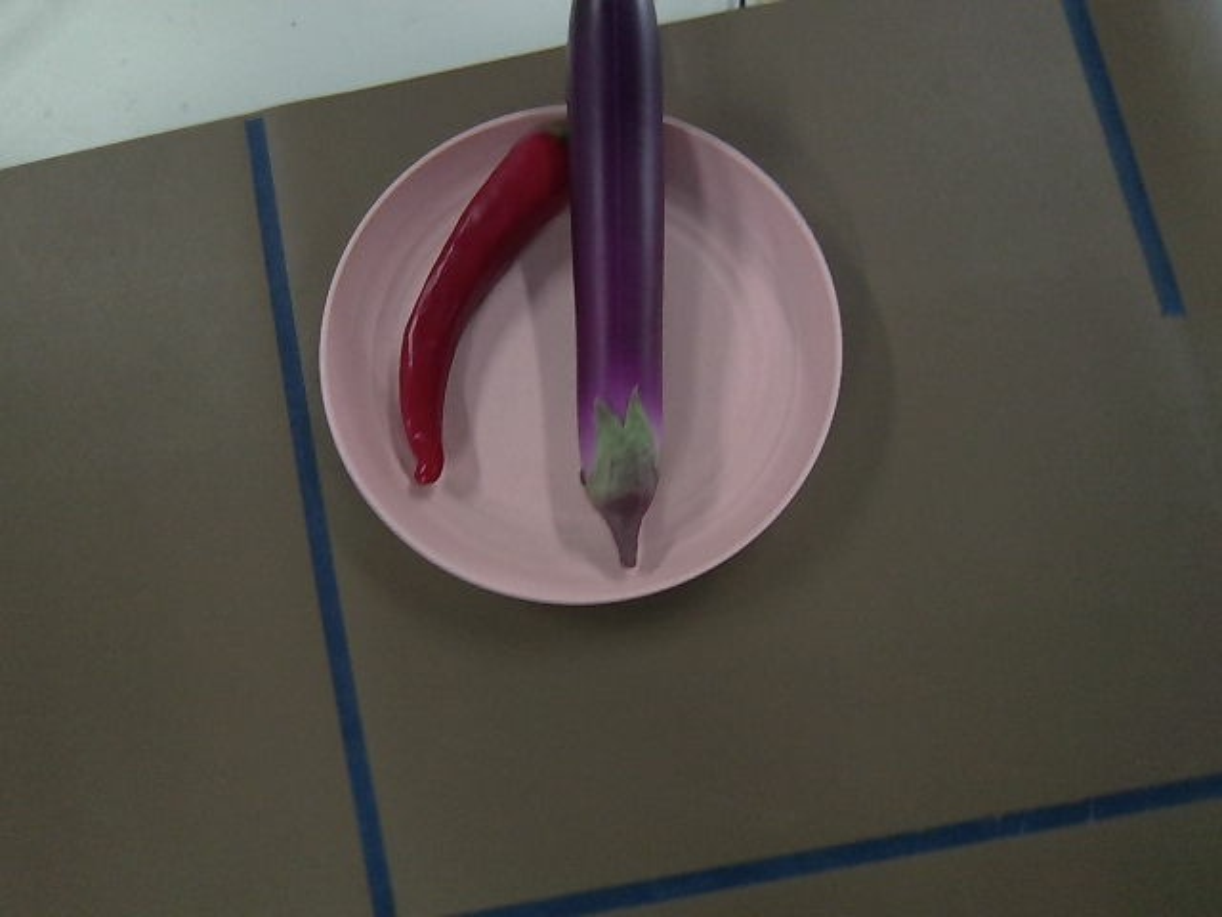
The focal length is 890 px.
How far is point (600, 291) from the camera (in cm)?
37.9
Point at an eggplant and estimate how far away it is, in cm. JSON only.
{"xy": [617, 224], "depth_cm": 37.8}
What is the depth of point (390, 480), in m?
0.39
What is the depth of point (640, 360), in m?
0.38
